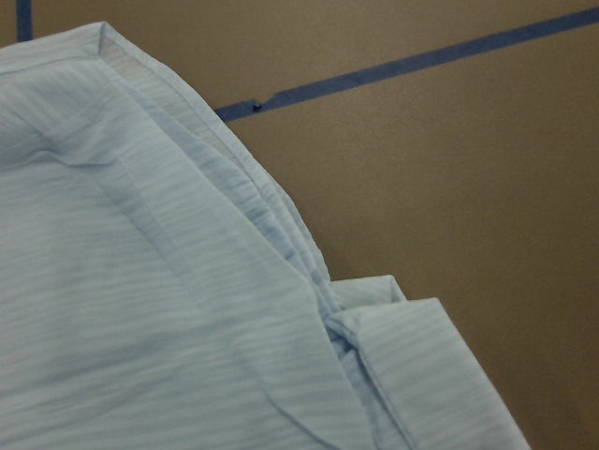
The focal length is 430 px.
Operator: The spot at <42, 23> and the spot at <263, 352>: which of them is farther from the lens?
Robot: The spot at <42, 23>
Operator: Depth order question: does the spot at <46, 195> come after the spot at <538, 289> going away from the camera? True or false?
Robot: True
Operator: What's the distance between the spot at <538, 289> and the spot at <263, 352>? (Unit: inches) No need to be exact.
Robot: 5 in
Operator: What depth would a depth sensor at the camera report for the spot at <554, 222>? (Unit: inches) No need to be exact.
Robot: 8 in
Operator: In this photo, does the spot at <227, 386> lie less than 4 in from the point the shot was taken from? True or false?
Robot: False
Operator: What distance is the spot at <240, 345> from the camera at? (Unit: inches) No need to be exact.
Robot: 7 in
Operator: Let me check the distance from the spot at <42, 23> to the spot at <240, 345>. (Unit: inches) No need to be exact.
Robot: 10 in
